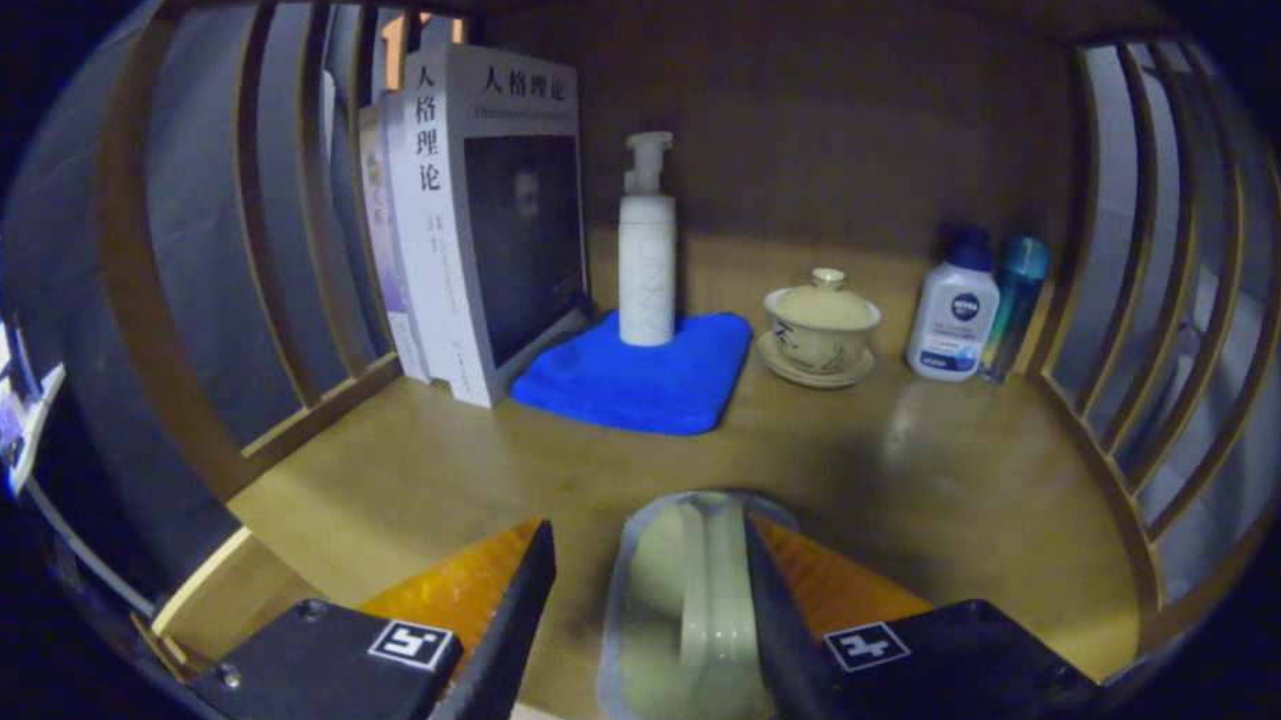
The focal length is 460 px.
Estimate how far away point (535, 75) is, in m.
0.25
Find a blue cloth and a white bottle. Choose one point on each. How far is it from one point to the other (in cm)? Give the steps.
Blue cloth: at (651, 389), depth: about 28.2 cm
White bottle: at (955, 312), depth: about 28.4 cm
Difference across the image: about 23.3 cm
Depth difference = 28.4 - 28.2 = 0.2 cm
Distance = sqrt(difference across the image^2 + depth difference^2) = sqrt(23.3^2 + 0.2^2) = 23.3 cm
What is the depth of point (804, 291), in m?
0.31
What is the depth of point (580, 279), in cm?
38.4
